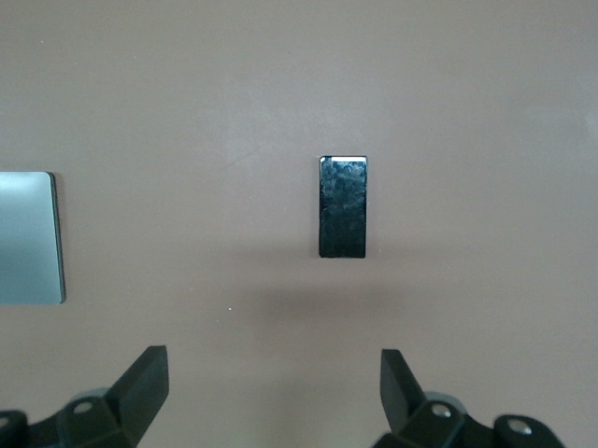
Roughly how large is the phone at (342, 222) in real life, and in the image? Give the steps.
Real size ≈ 15.4 cm
Edges: (342, 157), (342, 258)
Size in pixels = 258 - 157 = 101 px
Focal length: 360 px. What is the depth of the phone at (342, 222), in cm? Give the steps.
Depth = focal length · real size / size in pixels = 360 · 15.4 / 101 = 54.9 cm
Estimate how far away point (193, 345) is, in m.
0.592
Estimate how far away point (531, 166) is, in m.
0.550
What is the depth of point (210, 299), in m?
0.582
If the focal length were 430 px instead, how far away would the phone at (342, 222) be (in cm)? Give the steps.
Depth = focal length · real size / size in pixels = 430 · 15.4 / 101 = 65.6 cm
